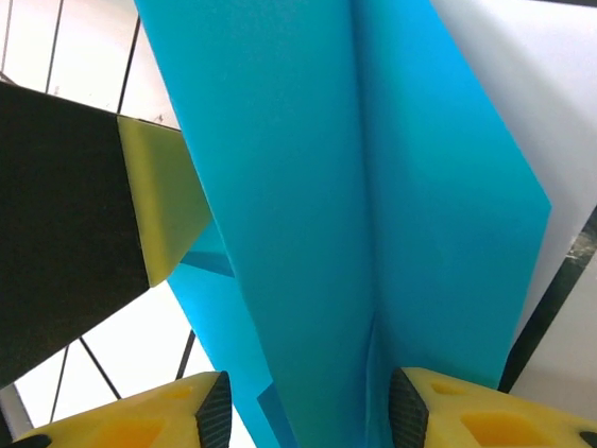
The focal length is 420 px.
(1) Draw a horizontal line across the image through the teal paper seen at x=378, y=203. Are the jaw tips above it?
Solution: no
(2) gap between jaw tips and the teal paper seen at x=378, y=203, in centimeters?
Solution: 4.6
